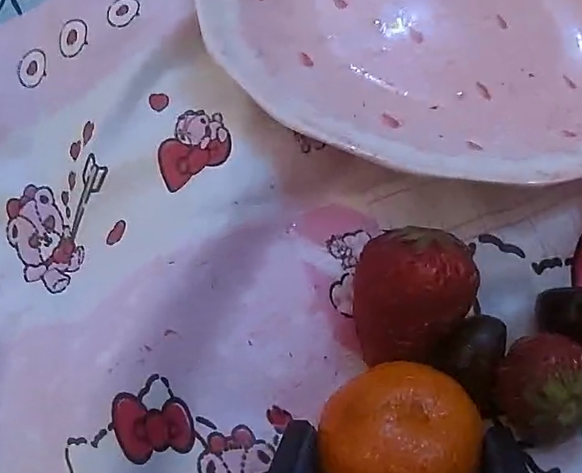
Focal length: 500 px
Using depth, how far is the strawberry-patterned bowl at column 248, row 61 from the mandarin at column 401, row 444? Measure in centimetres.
About 12.7 centimetres.
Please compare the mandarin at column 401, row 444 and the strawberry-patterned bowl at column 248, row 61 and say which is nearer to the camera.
The mandarin is closer.
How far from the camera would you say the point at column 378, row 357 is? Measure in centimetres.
It's 13.1 centimetres away.
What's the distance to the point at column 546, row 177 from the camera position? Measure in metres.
0.132 metres from the camera.
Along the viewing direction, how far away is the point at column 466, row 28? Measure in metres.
Maybe 0.190 metres.
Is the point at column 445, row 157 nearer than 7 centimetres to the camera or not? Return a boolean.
false
